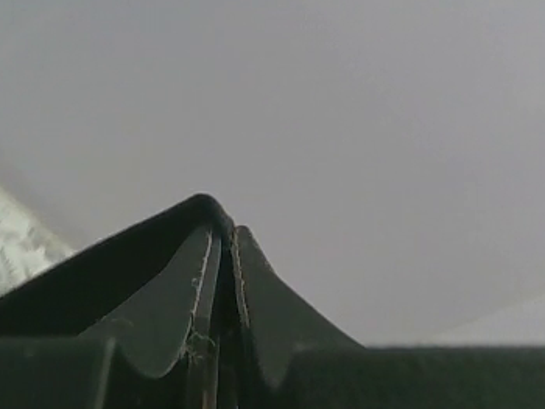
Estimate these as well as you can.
From where the picture was taken, the surface at x=334, y=258 is about 38.2 in away.
The actual distance between the surface at x=450, y=198 and the surface at x=220, y=184 is close to 13.0 in.
Seen from the camera, the surface at x=450, y=198 lies at a depth of 35.1 in.
The distance from the camera to the surface at x=220, y=184 is 33.4 in.
